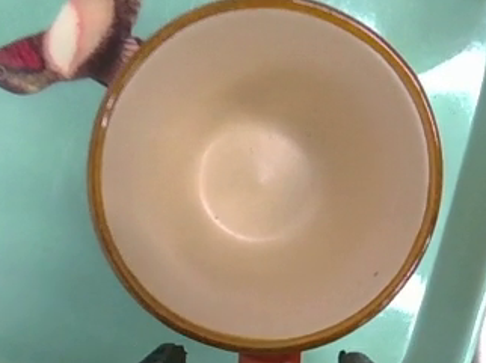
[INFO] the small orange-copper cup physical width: 2.5 inches
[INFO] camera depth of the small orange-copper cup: 5.0 inches
